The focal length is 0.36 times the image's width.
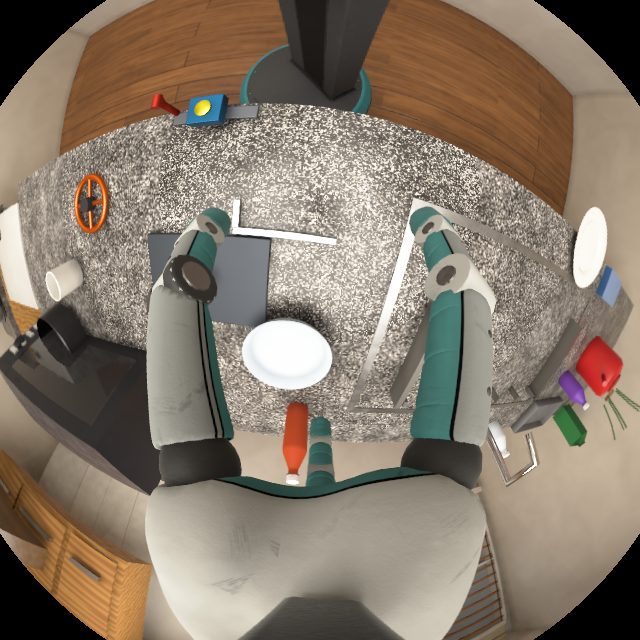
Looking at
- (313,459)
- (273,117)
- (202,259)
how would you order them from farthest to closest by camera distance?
(273,117) > (313,459) > (202,259)

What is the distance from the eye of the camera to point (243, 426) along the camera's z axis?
67.2cm

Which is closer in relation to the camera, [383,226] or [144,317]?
[383,226]

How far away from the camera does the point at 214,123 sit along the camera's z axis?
0.24 metres

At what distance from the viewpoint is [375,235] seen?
37.5 centimetres

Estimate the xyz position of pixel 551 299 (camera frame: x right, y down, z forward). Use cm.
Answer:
(67.0, -5.9, 43.0)

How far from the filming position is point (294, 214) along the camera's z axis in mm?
357

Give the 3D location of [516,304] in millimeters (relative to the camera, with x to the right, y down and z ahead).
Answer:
(500, -39, 441)

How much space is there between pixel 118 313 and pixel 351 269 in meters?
0.60

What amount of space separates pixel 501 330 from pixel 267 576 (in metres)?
0.67

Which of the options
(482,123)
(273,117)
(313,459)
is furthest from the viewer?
(482,123)

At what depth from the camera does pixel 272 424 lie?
0.66m

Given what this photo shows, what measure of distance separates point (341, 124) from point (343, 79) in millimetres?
589

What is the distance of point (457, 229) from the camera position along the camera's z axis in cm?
36.1

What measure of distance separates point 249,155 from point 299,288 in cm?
25.7

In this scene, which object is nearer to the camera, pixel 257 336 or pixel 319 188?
pixel 319 188

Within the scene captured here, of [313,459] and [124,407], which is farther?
[124,407]

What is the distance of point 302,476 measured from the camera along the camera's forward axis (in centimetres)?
164.2

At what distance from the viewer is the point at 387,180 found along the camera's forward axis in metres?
0.32

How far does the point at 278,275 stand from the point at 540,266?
0.63 meters

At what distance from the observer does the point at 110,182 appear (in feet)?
0.93

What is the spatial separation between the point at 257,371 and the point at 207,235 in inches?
17.30

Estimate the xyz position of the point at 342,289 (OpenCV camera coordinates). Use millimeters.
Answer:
(42, -57, 429)
